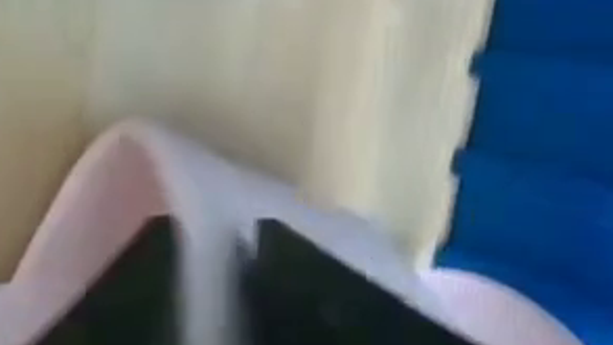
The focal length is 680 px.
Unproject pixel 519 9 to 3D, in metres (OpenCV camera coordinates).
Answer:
(0.063, -0.050, 0.221)

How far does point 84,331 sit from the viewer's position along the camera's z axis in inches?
2.65

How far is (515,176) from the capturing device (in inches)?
8.68

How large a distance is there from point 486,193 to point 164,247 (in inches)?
6.03

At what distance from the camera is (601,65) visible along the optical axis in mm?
204

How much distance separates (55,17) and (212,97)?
4.5cm

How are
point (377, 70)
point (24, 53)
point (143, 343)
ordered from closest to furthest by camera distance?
point (143, 343) → point (24, 53) → point (377, 70)

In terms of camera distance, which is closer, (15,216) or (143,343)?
(143,343)

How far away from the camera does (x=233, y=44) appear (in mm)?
167

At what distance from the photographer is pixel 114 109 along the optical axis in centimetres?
14.8

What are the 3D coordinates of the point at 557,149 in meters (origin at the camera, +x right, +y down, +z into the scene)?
(0.070, -0.007, 0.212)

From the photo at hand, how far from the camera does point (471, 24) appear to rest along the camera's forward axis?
22.4cm

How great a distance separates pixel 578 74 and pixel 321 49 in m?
0.075

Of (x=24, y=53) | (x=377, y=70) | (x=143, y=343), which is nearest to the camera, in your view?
(x=143, y=343)

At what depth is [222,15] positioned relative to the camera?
163 mm

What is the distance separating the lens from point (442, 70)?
8.63 inches

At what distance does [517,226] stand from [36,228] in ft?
0.468

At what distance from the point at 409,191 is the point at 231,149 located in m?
0.070

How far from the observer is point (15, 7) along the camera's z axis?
0.128m

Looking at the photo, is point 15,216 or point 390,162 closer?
point 15,216

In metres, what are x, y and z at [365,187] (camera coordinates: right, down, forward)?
(0.016, 0.004, 0.208)
